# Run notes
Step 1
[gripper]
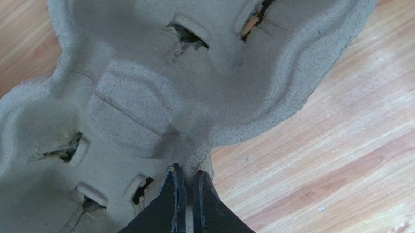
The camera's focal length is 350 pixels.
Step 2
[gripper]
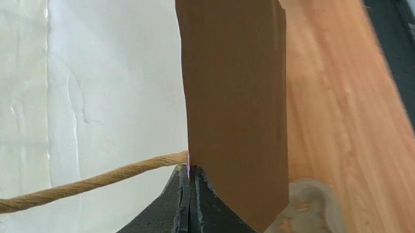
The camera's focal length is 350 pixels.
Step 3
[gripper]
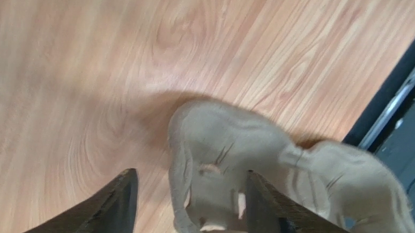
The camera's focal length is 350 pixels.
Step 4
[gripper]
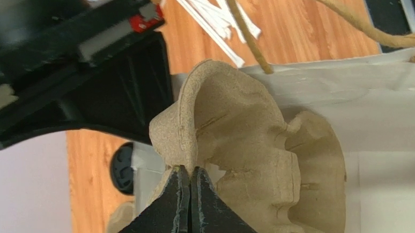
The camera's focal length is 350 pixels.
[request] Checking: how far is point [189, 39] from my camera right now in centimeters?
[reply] 65.3
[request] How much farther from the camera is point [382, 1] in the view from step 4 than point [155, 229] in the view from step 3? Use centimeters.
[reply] 19.1
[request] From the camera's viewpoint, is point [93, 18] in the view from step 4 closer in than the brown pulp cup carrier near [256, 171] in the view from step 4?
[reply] Yep.
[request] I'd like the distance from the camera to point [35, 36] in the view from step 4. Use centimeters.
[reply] 13.8
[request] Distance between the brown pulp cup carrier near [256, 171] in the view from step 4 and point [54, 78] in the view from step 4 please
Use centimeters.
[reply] 11.3
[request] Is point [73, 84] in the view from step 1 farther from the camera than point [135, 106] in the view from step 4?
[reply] Nope.
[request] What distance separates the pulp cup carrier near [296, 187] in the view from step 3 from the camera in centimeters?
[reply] 24.0
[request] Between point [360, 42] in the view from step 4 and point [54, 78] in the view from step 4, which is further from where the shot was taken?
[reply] point [360, 42] in the view from step 4
